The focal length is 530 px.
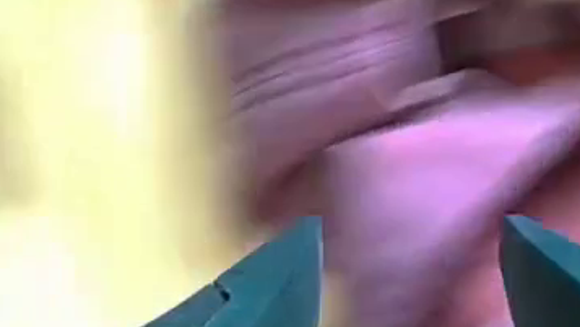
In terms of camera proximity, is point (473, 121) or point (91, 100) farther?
point (91, 100)

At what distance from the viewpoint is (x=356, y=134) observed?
19.0 cm

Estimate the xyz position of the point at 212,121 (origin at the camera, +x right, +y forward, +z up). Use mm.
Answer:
(-30, 215, 17)

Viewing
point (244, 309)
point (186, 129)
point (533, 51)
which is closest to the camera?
point (244, 309)

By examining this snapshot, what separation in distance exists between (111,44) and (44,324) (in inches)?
5.13

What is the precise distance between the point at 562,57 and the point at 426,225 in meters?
0.075

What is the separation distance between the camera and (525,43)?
0.171 m

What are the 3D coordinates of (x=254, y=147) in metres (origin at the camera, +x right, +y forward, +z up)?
(-0.013, 0.210, 0.006)

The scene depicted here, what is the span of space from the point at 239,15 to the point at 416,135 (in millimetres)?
83

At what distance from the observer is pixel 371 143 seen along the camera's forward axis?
187 mm

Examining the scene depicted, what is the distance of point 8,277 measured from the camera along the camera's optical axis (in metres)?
0.260

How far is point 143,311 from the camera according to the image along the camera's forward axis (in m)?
0.239

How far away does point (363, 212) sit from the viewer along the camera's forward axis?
191mm

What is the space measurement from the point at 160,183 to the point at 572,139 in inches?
6.33

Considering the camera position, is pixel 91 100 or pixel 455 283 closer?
pixel 455 283

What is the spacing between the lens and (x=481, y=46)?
177 millimetres

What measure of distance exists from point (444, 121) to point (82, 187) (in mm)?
156

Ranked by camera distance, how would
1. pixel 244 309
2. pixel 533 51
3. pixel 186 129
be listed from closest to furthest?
pixel 244 309, pixel 533 51, pixel 186 129

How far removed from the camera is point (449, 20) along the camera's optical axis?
0.588ft

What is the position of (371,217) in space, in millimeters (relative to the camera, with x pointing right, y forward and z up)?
(30, 190, -19)

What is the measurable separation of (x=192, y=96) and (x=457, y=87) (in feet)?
0.341

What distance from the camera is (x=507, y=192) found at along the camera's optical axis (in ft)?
0.571

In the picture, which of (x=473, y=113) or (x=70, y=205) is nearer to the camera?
(x=473, y=113)
